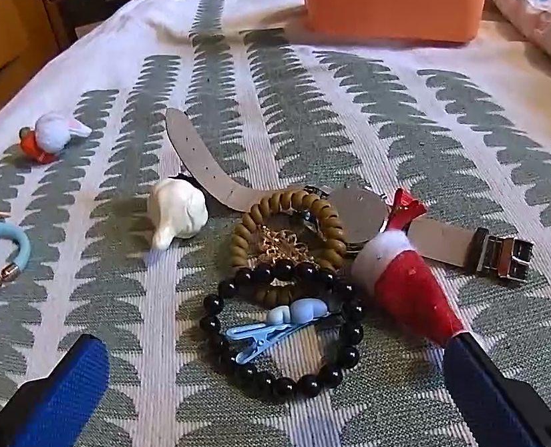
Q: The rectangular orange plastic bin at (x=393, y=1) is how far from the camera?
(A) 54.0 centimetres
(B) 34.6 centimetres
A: B
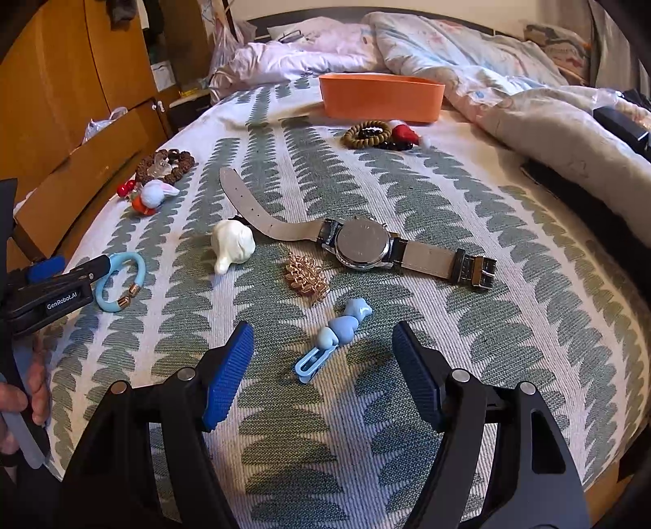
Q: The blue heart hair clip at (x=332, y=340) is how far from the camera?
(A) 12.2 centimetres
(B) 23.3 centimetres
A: A
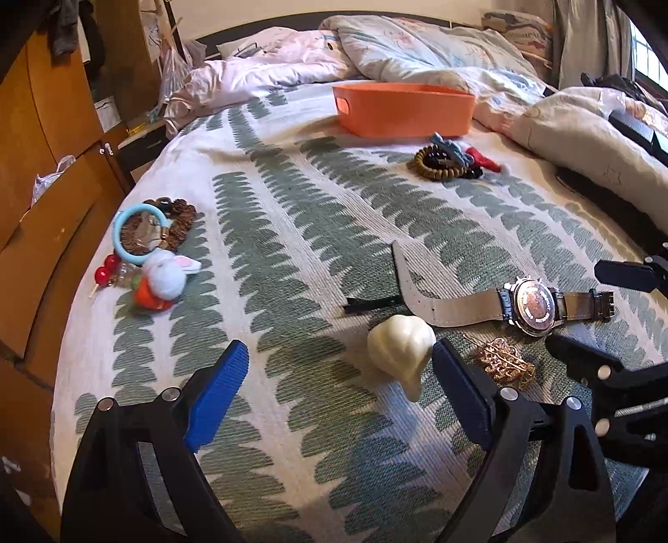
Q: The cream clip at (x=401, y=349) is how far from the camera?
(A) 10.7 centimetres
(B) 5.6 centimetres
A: A
